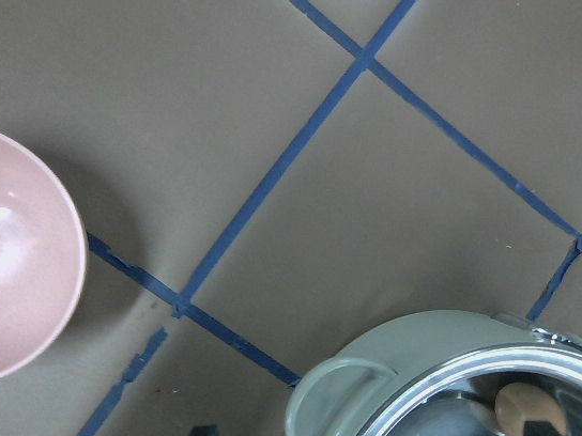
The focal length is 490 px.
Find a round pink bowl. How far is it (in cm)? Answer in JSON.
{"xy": [34, 235], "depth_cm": 34.8}
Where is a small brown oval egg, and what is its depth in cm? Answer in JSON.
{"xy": [520, 401], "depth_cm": 36.8}
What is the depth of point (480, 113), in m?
0.42
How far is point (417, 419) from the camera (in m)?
0.37
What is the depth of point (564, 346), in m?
0.31
